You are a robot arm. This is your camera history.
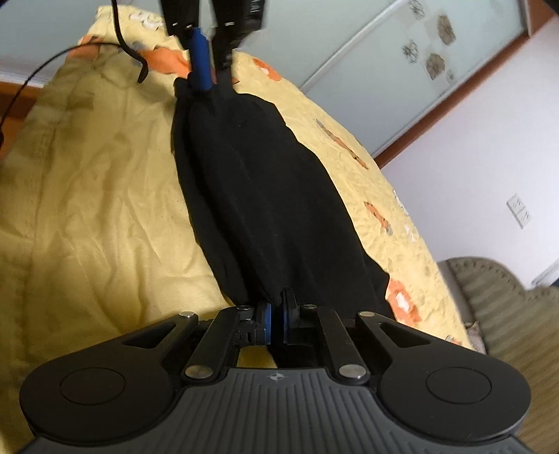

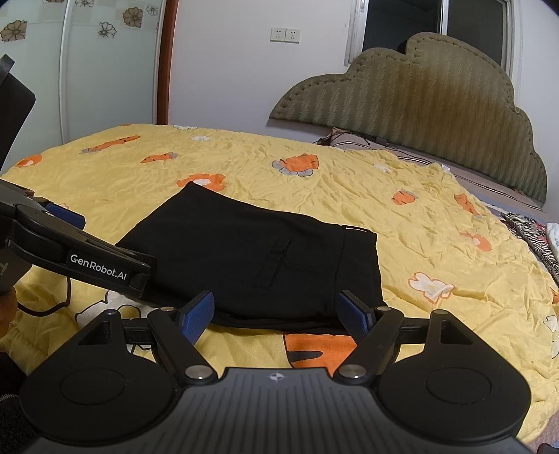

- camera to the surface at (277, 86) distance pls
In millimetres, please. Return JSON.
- {"answer_mm": 1380}
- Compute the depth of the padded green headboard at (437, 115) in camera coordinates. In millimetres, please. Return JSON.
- {"answer_mm": 1219}
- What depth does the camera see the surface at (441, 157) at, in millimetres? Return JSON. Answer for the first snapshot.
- {"answer_mm": 1350}
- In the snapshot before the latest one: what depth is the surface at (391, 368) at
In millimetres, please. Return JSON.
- {"answer_mm": 54}
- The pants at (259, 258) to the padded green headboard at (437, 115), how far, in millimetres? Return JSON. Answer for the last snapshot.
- {"answer_mm": 1537}
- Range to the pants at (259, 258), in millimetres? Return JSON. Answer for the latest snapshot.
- {"answer_mm": 266}
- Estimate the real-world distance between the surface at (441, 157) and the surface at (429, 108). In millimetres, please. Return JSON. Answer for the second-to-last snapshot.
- {"answer_mm": 326}
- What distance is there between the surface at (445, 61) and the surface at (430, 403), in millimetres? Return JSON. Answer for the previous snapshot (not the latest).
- {"answer_mm": 1607}
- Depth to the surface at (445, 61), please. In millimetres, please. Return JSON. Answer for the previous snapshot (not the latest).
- {"answer_mm": 962}
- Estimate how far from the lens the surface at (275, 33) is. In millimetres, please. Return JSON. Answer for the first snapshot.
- {"answer_mm": 716}
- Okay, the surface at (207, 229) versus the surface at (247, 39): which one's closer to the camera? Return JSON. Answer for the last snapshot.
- {"answer": "surface at (207, 229)"}
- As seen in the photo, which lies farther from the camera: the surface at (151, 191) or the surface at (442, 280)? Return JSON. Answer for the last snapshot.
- {"answer": "surface at (151, 191)"}
